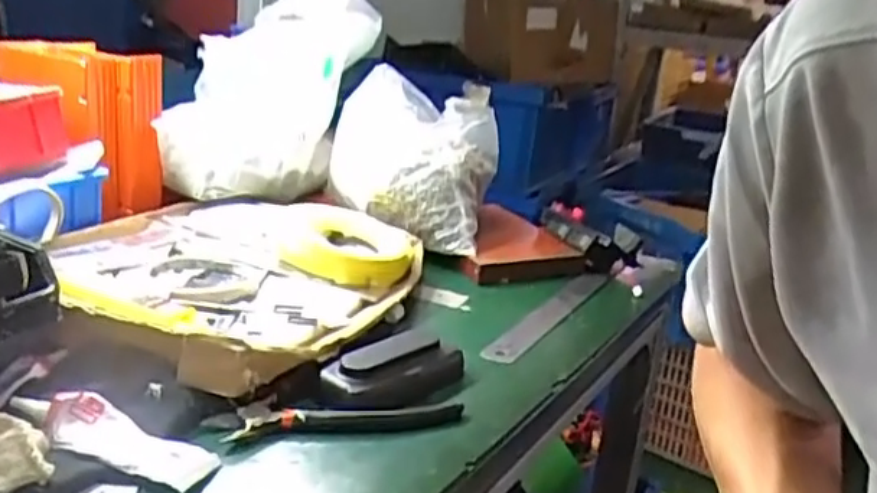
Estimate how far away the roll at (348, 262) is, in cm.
69.9
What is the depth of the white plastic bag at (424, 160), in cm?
82.9
